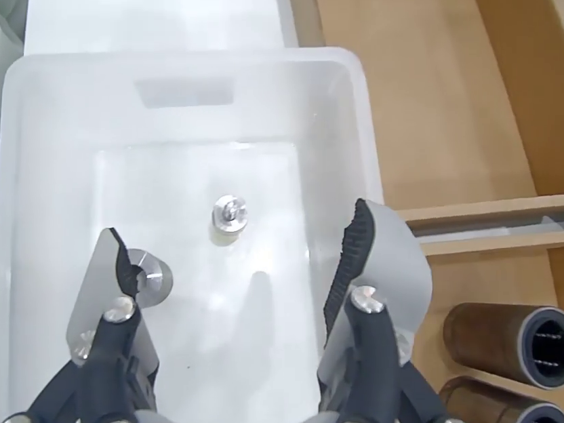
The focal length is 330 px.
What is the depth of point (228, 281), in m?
0.251
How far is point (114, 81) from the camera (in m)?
0.192
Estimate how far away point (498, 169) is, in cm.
28.6
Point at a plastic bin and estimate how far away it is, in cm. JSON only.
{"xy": [182, 60], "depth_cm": 18.3}
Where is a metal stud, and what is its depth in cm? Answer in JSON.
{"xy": [232, 217], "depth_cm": 21.2}
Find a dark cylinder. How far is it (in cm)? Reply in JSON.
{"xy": [508, 335], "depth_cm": 19.7}
